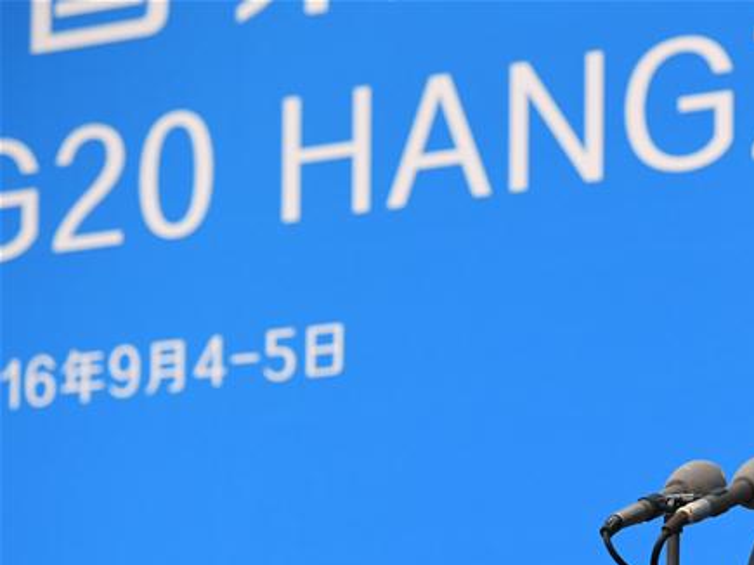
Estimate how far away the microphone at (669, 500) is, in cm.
444.1
